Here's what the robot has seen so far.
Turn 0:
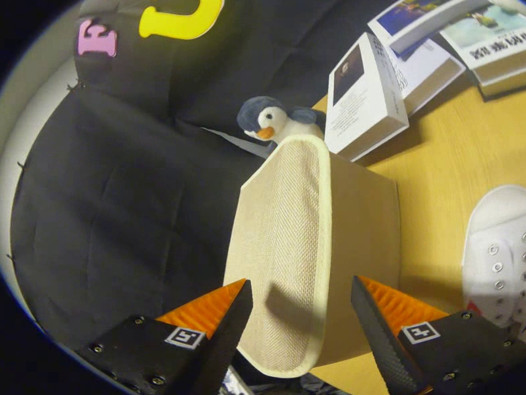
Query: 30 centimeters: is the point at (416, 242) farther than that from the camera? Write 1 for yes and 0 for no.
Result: 0
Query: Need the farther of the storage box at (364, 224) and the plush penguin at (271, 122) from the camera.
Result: plush penguin
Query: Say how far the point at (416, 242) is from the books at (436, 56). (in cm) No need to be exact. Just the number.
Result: 27
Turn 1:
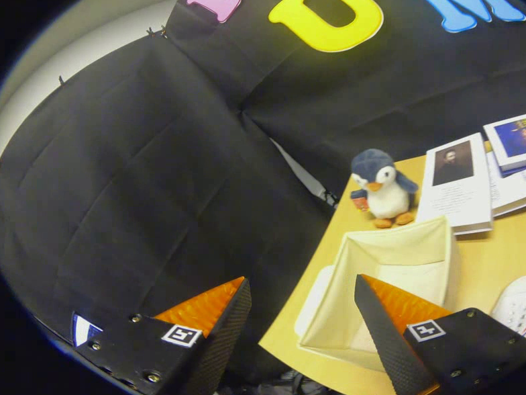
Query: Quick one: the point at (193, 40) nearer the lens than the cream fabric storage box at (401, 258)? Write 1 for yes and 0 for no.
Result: 0
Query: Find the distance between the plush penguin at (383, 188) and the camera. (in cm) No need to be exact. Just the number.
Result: 43
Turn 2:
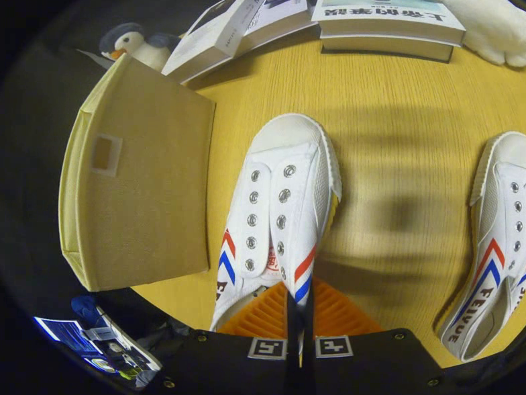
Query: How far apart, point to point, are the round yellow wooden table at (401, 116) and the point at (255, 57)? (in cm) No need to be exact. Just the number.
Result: 24
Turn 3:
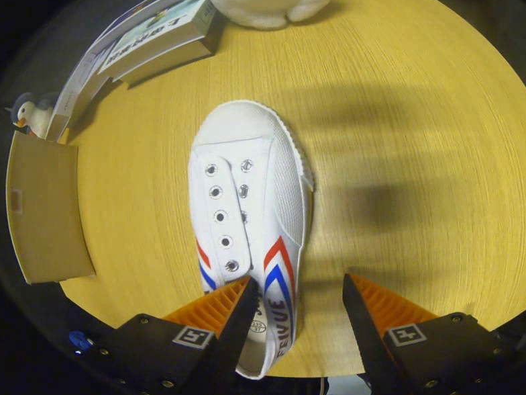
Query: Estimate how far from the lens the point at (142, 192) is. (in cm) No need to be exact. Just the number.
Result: 24
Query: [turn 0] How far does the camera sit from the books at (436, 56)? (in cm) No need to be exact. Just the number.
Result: 14
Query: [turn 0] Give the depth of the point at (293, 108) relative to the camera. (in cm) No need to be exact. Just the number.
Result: 42
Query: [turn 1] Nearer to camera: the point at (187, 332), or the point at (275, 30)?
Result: point at (187, 332)
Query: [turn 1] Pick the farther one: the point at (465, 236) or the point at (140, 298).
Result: point at (140, 298)
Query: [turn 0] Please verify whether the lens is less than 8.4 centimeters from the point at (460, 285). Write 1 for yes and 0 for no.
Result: 0
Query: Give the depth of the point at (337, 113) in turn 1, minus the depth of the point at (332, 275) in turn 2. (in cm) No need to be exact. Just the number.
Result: 50
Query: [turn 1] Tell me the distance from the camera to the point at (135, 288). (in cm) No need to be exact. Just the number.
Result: 71
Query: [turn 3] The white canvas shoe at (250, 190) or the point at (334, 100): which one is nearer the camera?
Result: white canvas shoe at (250, 190)
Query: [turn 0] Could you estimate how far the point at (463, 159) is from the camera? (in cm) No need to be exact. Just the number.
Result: 17
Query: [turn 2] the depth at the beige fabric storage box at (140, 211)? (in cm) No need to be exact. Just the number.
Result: 20
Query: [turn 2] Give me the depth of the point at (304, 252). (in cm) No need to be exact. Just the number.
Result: 12
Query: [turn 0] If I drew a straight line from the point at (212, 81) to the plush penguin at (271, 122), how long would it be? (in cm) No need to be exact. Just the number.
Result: 50
